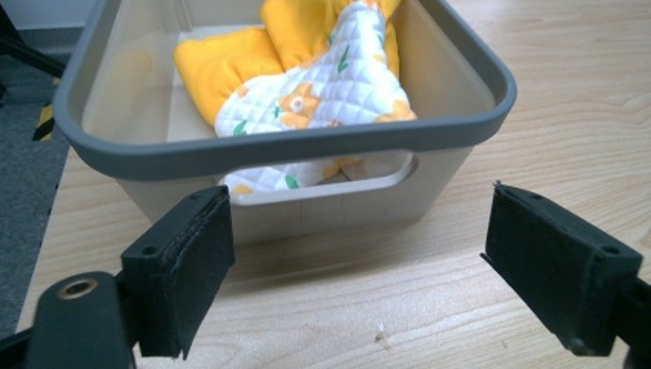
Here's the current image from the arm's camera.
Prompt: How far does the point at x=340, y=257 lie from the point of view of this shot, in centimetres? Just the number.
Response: 19.2

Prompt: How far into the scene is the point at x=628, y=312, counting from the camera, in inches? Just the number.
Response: 2.4

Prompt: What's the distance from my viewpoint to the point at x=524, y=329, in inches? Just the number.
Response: 6.8

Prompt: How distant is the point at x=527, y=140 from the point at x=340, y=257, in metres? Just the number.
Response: 0.187

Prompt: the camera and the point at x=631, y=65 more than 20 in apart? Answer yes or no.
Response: No

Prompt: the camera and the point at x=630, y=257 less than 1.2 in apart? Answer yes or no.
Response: No

